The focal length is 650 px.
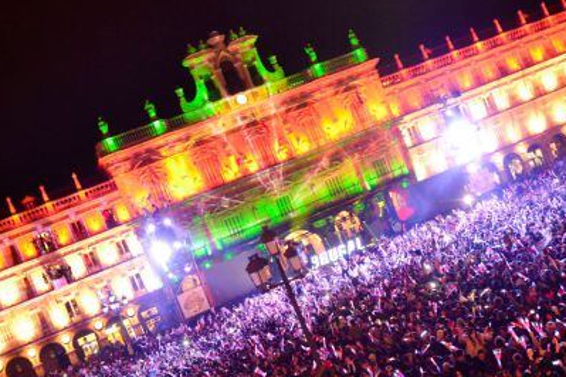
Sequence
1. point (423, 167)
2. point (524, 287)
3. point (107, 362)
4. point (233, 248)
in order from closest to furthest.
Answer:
point (524, 287)
point (107, 362)
point (233, 248)
point (423, 167)

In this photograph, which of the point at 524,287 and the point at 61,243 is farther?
the point at 61,243

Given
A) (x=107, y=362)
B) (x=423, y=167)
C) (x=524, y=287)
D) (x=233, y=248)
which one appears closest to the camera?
(x=524, y=287)

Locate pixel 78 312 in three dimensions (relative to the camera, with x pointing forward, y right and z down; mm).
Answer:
(46475, -14560, 8871)

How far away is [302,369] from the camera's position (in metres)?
13.8

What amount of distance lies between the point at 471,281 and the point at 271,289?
54.7 ft

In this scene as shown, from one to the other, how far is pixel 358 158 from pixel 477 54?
15454 mm

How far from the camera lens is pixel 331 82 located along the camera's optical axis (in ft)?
153

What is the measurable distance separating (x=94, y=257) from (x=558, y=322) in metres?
41.8

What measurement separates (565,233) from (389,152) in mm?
30251

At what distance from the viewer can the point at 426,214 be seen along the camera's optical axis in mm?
43453

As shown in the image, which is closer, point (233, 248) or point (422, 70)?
point (233, 248)

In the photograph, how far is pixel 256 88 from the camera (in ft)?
150

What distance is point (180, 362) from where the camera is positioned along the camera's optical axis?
74.4 ft

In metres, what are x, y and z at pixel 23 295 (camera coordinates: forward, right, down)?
(46.20, -18.33, 7.59)

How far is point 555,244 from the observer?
15.6 metres

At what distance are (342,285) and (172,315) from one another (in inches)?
743

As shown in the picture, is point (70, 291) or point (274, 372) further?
point (70, 291)

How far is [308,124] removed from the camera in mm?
46217

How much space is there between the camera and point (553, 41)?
54296 millimetres

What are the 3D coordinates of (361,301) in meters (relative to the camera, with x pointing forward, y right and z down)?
(18.70, 2.27, 3.27)

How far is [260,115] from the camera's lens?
45.6 meters

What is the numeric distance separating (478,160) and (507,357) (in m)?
43.6
